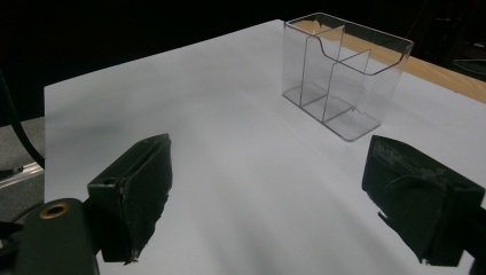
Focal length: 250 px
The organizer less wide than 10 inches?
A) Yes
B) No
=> A)
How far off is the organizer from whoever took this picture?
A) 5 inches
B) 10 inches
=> B)
